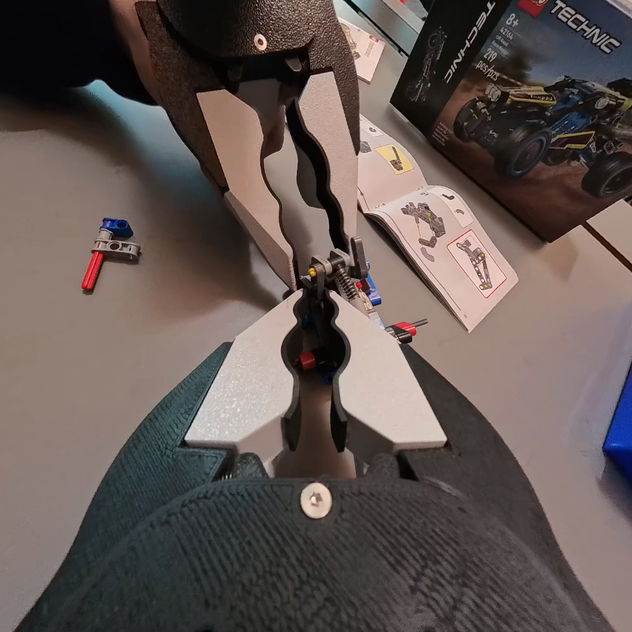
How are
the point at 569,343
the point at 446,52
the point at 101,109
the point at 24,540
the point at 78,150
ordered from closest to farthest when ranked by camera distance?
the point at 24,540, the point at 78,150, the point at 101,109, the point at 569,343, the point at 446,52

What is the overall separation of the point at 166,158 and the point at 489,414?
303 millimetres

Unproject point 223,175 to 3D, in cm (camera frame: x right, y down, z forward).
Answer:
(-4.4, -6.7, 12.7)

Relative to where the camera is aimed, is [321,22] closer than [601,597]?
Yes

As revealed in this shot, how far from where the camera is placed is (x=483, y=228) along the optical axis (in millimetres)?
282

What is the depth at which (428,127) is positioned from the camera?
0.314 metres

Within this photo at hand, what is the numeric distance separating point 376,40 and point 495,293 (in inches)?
16.60

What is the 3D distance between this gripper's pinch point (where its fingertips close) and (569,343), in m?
0.255

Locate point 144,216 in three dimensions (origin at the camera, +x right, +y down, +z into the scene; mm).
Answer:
(-114, -66, 176)

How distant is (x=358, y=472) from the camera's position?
0.145 metres

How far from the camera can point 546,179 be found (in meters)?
0.270

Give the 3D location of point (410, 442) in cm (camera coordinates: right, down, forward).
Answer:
(2.3, 3.0, 6.4)

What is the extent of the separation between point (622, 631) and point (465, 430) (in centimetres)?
22.4

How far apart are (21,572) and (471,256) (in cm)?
33.3

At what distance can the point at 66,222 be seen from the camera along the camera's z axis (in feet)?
0.523

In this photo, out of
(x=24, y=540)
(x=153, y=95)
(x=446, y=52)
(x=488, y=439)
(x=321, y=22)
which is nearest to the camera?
(x=488, y=439)

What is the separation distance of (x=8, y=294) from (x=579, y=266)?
1.615 ft

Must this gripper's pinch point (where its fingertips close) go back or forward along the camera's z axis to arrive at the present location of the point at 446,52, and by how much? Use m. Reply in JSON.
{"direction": "forward", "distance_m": 0.115}

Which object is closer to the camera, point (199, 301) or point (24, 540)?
point (24, 540)

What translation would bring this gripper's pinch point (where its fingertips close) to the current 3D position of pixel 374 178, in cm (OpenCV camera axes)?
(5.5, -11.5, 9.7)

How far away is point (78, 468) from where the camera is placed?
116mm

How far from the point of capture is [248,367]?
8.4 cm

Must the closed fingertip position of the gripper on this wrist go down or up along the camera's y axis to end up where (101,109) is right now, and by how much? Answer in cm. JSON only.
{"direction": "up", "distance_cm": 14.4}

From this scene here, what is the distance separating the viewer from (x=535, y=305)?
9.98 inches

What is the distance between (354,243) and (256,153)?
0.066 metres

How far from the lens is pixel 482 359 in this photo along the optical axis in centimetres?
20.8

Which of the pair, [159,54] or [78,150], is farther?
[78,150]
